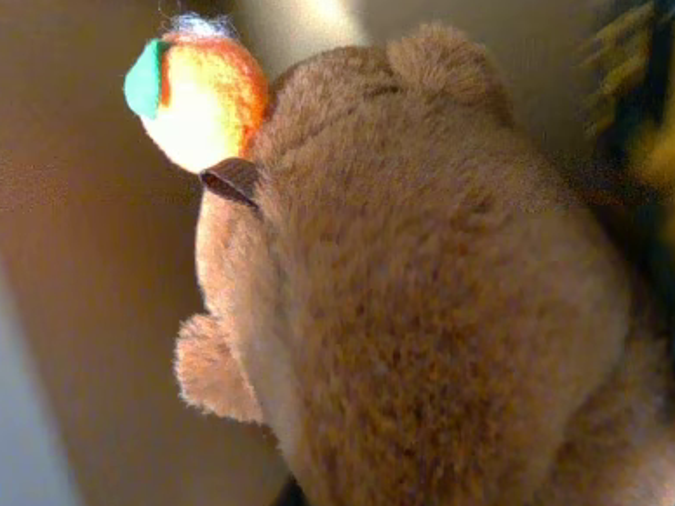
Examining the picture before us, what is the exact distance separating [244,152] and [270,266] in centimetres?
2.1

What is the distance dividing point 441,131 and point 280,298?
30 millimetres

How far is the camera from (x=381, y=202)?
7.0cm

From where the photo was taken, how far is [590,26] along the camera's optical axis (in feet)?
0.43

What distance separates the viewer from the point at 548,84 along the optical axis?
138 mm

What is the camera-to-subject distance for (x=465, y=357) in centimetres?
6.4

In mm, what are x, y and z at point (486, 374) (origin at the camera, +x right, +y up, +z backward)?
(17, -14, -64)

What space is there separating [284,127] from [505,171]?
3.2 cm

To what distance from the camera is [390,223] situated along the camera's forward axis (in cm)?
6.9

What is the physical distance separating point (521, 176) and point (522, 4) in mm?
88

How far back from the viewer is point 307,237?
71mm

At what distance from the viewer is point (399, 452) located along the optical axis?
2.45 inches

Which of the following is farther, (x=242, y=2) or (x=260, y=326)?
(x=242, y=2)

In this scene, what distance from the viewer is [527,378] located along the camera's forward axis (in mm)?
64

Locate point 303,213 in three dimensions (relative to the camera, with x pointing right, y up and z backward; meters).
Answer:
(-0.004, 0.005, -0.073)

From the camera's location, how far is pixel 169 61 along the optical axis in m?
0.08

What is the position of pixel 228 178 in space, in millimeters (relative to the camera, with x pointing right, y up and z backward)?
(-15, 10, -79)

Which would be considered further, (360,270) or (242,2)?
(242,2)

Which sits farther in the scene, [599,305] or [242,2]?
[242,2]

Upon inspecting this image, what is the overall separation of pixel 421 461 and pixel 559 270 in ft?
0.09
